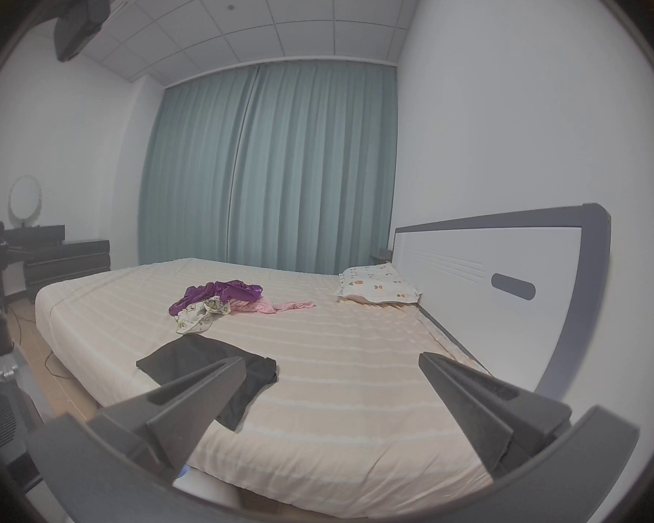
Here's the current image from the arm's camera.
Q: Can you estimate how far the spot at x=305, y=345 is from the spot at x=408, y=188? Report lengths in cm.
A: It's about 134.4 cm.
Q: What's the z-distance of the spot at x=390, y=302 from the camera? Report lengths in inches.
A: That's 37.4 in.
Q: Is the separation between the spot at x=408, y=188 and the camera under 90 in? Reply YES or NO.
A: YES
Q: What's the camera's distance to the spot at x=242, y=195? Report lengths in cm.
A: 189.6 cm from the camera.
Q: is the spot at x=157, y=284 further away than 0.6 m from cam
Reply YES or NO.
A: YES
